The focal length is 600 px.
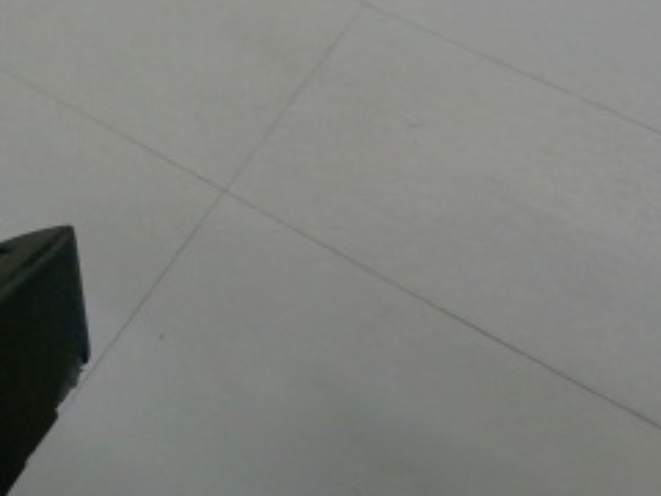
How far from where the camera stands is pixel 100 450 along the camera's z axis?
163mm

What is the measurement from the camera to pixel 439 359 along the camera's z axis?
0.17m

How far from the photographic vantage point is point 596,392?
0.17m

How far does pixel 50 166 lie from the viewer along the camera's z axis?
19.5cm

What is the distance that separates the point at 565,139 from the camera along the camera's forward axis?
7.91 inches

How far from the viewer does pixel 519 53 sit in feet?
0.70

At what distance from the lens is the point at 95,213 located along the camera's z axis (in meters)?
0.19

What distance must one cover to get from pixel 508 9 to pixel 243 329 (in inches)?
6.03

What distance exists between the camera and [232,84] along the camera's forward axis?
20.8cm

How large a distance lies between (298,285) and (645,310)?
0.10 meters

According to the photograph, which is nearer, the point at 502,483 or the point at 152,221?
the point at 502,483

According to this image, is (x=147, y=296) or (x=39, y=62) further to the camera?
(x=39, y=62)

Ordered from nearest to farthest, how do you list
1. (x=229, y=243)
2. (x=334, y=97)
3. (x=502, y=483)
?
(x=502, y=483)
(x=229, y=243)
(x=334, y=97)

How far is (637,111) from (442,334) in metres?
0.11

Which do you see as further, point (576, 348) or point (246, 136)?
point (246, 136)

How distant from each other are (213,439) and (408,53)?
144 millimetres

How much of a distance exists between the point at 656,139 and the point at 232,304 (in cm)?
15.1

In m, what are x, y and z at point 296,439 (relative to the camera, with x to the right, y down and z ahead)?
(-0.009, 0.052, 0.165)

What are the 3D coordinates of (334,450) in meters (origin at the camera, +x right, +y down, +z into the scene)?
(0.001, 0.054, 0.164)

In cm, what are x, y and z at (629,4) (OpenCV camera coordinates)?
(11.4, -9.3, 22.3)

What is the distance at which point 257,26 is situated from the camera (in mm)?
218

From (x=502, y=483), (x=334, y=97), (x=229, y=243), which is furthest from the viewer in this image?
(x=334, y=97)

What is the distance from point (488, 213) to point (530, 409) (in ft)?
0.20
